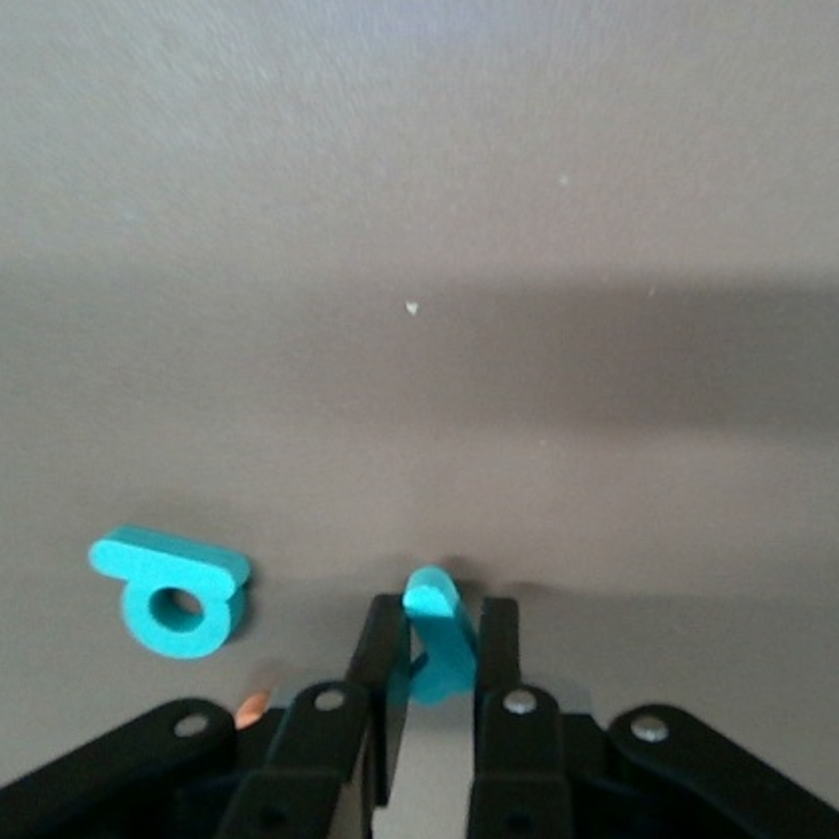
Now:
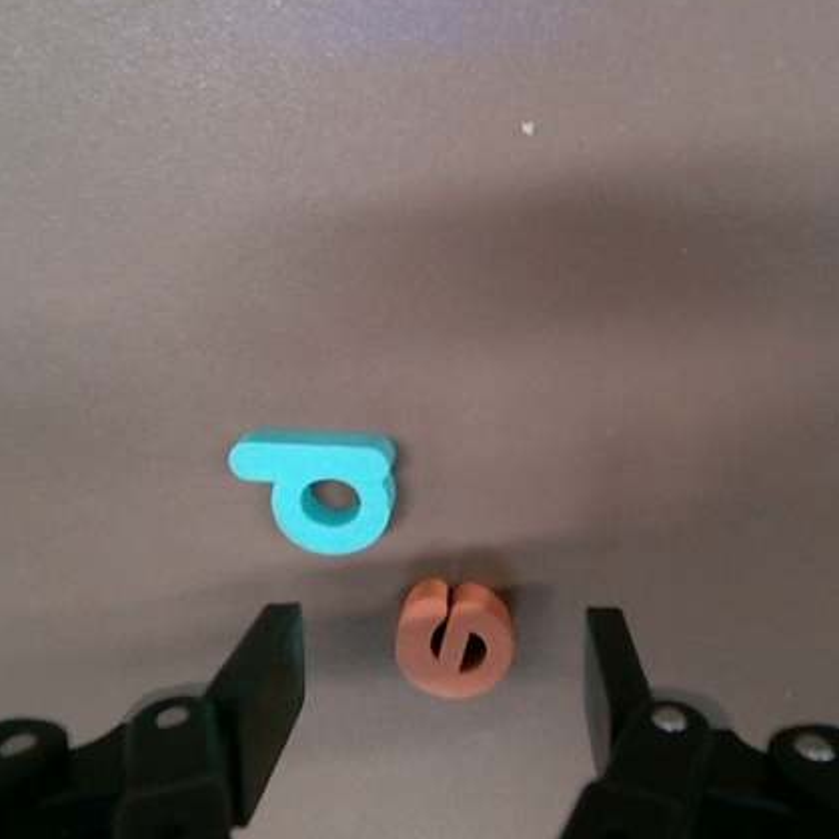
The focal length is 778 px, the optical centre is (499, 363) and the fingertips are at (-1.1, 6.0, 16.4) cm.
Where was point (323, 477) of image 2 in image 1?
[173, 585]
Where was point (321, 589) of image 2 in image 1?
[158, 685]
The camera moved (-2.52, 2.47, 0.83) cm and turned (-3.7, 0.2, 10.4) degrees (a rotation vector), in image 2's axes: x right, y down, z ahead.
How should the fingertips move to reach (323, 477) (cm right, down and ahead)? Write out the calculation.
Match in image 1: (173, 585)
Lens distortion: small
With the camera's turn undone = (173, 585) rotated by (3.7, -0.2, -10.4) degrees = (216, 586)
Parallax in y = 586 − 477 = 109 px
Pixels from centre = 586 − 363 = 223 px
Depth = (focal length × move down − pixels from centre × move ahead) ÷ parallax = (778 × 2.47 − 223 × 0.83) ÷ 109 = (1921.66 − 185.09) ÷ 109 = 1736.57 ÷ 109 = 15.9 cm
Right of the camera = (x − centre x) × depth ÷ focal length = (323 − 499) × 15.9 ÷ 778 = -3.6 cm
Down from the camera = (y − centre y) × depth ÷ focal length = (477 − 363) × 15.9 ÷ 778 = 2.3 cm
Offset = (right, down, depth) − fingertips = (-3.6, 2.3, 15.9) − (-1.1, 6.0, 16.4) = (-2.5, -3.7, -0.5) cm
Between the fingers? no
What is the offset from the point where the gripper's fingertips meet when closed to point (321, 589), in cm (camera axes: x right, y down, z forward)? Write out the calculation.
Match in image 1: (158, 685)
Lens distortion: small
With the camera's turn undone = (158, 685) rotated by (3.7, -0.2, -10.4) degrees = (222, 683)
Parallax in x = 222 − 321 = -99 px
Pixels from centre = 222 − 499 = -277 px
Depth = (focal length × move right − pixels from centre × move ahead) ÷ parallax = (778 × (-2.52) − (-277) × 0.83) ÷ (-99) = (-1960.56 − (-229.91)) ÷ (-99) = -1730.65 ÷ (-99) = 17.5 cm
Right of the camera = (x − centre x) × depth ÷ focal length = (321 − 499) × 17.5 ÷ 778 = -4.0 cm
Down from the camera = (y − centre y) × depth ÷ focal length = (589 − 363) × 17.5 ÷ 778 = 5.1 cm
Offset = (right, down, depth) − fingertips = (-4.0, 5.1, 17.5) − (-1.1, 6.0, 16.4) = (-2.9, -0.9, 1.1) cm
Between the fingers? maybe
